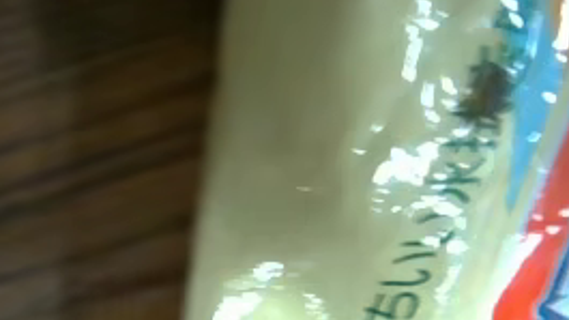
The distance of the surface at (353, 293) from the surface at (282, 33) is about 3.3 centimeters.
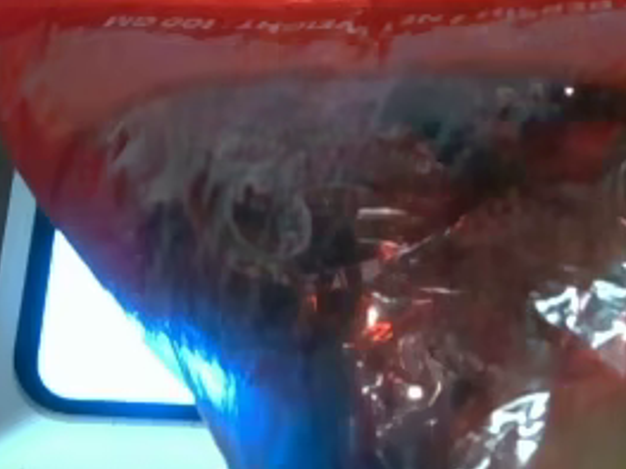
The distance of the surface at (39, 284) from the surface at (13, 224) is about 1.9 centimeters.
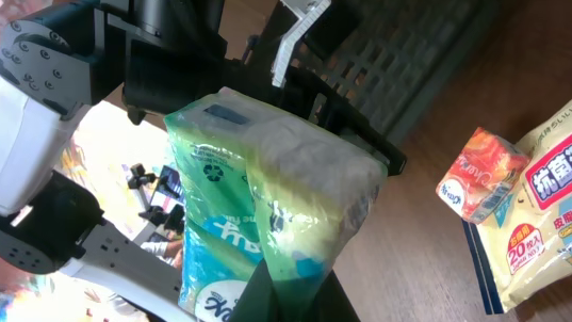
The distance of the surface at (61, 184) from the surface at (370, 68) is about 42.6 centimeters.
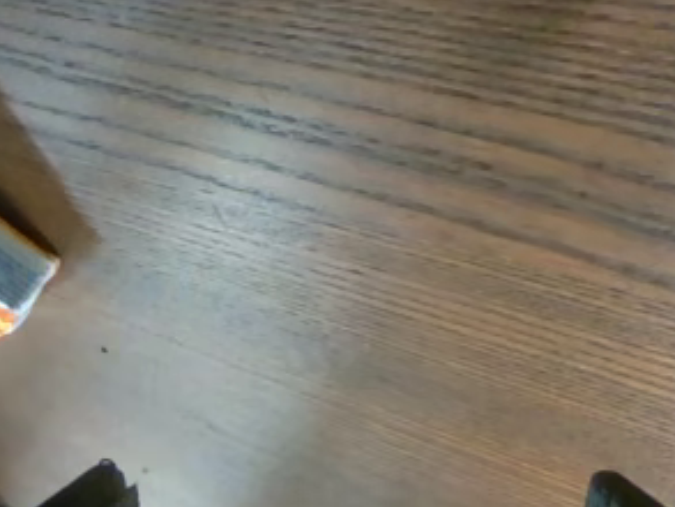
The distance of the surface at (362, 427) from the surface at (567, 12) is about 13.4 centimeters.
